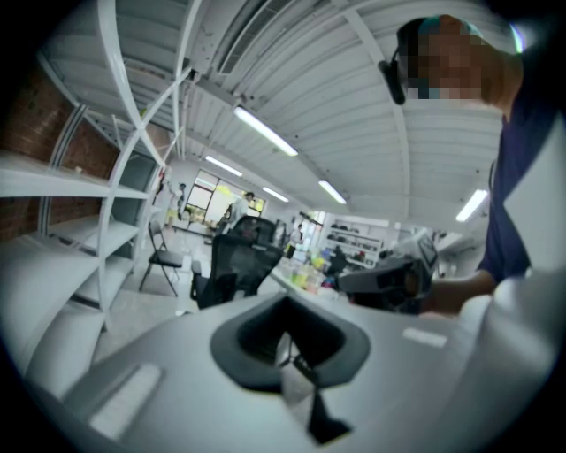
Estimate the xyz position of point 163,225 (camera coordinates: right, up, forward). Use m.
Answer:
(-3.640, 0.038, 3.236)

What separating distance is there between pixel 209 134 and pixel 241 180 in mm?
2085

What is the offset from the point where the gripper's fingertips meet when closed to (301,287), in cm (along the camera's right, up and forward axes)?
(12.5, -40.2, 83.3)

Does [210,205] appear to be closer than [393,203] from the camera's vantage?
No

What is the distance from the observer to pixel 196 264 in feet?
3.07

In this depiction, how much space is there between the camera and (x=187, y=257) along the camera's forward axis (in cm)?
236.5

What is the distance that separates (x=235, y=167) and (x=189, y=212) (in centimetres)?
244.1

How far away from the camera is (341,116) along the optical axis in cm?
144.1

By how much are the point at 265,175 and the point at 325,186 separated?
2004 millimetres

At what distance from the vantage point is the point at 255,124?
1.59 meters

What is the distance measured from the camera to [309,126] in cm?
182.6

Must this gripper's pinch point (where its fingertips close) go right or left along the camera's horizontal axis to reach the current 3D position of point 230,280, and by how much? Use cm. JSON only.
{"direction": "left", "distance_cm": 37.6}

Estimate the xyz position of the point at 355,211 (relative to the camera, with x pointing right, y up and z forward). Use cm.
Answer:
(252.9, 50.7, 430.3)

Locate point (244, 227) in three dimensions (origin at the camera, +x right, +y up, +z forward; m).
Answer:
(-0.241, -0.009, 0.809)

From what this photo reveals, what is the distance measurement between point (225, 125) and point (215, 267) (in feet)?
9.52

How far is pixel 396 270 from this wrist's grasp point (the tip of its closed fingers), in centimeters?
13.7

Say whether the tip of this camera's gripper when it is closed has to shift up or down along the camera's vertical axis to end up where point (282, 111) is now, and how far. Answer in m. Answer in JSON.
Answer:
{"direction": "up", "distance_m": 1.810}

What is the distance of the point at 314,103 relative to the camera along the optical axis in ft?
4.57

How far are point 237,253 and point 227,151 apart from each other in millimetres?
3535

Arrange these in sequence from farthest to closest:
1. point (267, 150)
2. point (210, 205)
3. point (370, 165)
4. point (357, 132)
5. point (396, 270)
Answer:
point (210, 205) → point (267, 150) → point (370, 165) → point (357, 132) → point (396, 270)

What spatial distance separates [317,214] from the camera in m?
4.59

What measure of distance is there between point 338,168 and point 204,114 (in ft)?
9.98

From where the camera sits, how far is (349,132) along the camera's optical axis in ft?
5.45

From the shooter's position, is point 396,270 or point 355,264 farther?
point 355,264

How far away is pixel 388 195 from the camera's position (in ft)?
9.17

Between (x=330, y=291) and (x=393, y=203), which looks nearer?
(x=330, y=291)

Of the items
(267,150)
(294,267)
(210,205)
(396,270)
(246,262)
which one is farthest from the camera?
(210,205)
